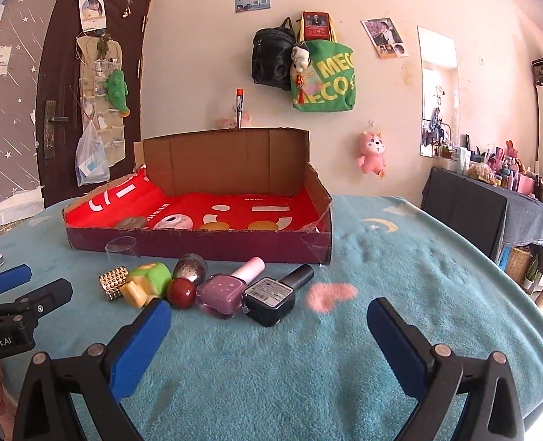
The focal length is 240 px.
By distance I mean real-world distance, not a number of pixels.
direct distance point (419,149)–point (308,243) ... 134.4 cm
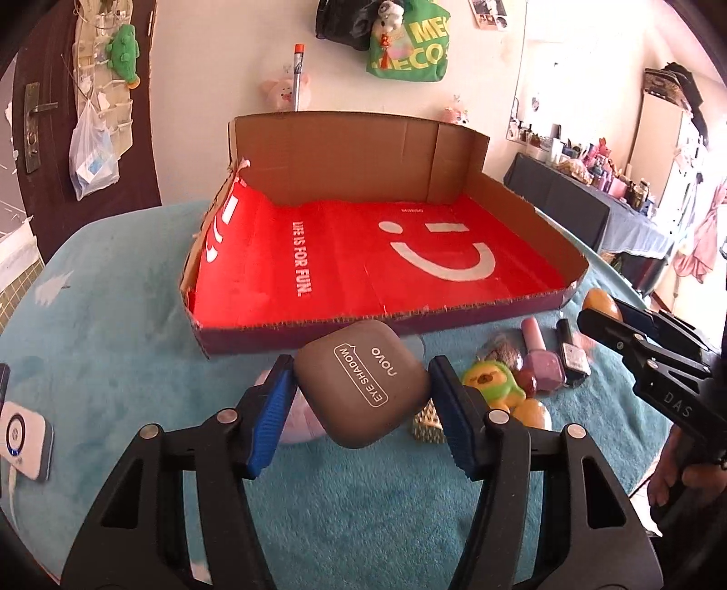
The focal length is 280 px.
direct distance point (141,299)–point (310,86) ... 109.8 cm
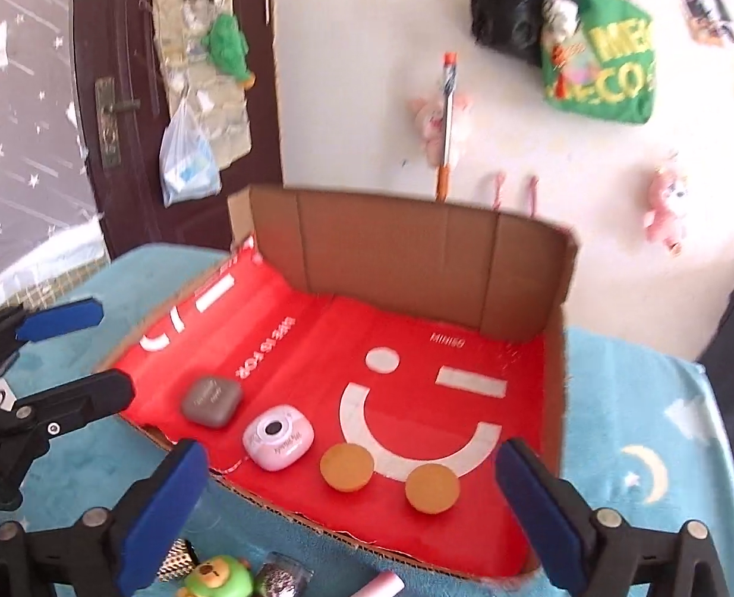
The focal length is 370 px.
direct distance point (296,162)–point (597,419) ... 140.2 cm
